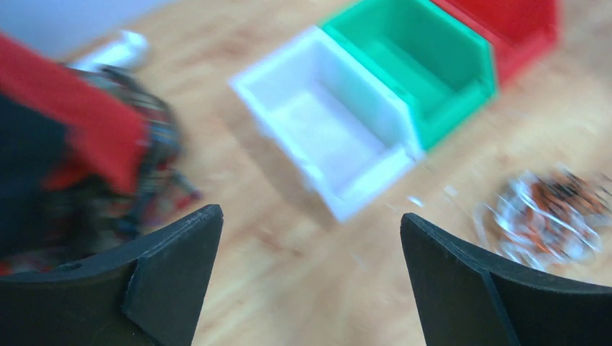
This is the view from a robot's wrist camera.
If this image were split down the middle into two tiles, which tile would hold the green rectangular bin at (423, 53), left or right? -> right
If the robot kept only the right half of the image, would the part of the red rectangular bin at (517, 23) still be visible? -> yes
